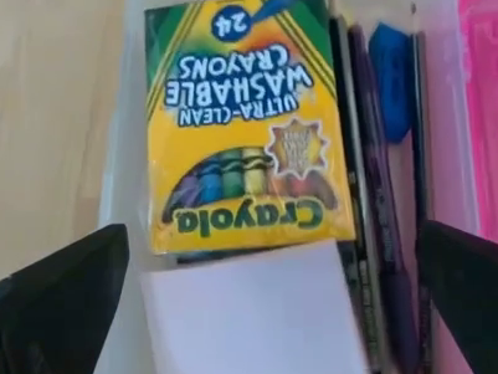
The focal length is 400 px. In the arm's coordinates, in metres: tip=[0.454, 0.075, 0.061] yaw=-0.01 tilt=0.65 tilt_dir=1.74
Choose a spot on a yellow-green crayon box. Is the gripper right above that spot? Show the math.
Yellow-green crayon box: pixel (245, 126)
Going straight down, the gripper lands at: (283, 248)
Gap right in the image ≈ -0.012 m
Gap up in the image ≈ 0.042 m
Image right, in the arm's axes = (cos(yaw), sin(yaw)) = (cos(-0.01), sin(-0.01)) = (1.000, -0.010)
Image up, in the arm's axes = (-sin(yaw), cos(yaw)) = (0.010, 1.000)
Move = gap right * image right + gap up * image up = -0.012 * (1.000, -0.010) + 0.042 * (0.010, 1.000) = (-0.012, 0.042) m
Goal = tip + move = (0.454, 0.075) + (-0.012, 0.042) = (0.442, 0.117) m
Distance to move = sqrt((-0.012)^2 + 0.042^2) = 0.044 m
Lined up (within 0.02 m)? 0.044 >= 0.02, so no
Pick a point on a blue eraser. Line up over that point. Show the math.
Blue eraser: pixel (390, 47)
Going straight down, the gripper lands at: (283, 248)
Gap right in the image ≈ 0.048 m
Gap up in the image ≈ 0.088 m
Image right, in the arm's axes = (cos(yaw), sin(yaw)) = (cos(-0.01), sin(-0.01)) = (1.000, -0.010)
Image up, in the arm's axes = (-sin(yaw), cos(yaw)) = (0.010, 1.000)
Move = gap right * image right + gap up * image up = 0.048 * (1.000, -0.010) + 0.088 * (0.010, 1.000) = (0.049, 0.088) m
Goal = tip + move = (0.454, 0.075) + (0.049, 0.088) = (0.503, 0.163) m
Distance to move = sqrt(0.049^2 + 0.088^2) = 0.101 m
Lined up before the move (within 0.02 m)? 0.101 >= 0.02, so no
